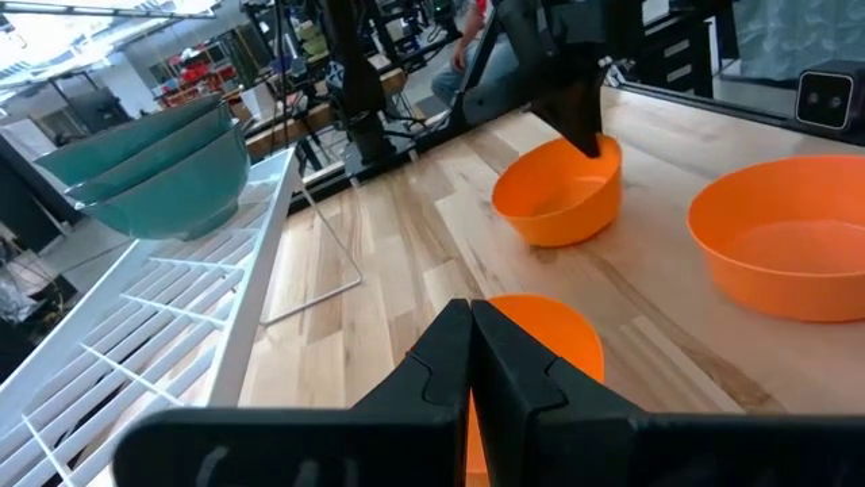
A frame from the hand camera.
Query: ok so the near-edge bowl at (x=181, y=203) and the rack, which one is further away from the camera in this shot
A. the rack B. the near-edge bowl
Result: B.
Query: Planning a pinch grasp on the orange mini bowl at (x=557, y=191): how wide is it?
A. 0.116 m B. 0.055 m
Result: A.
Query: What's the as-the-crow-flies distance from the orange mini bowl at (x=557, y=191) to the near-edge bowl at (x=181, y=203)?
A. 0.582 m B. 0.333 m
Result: B.
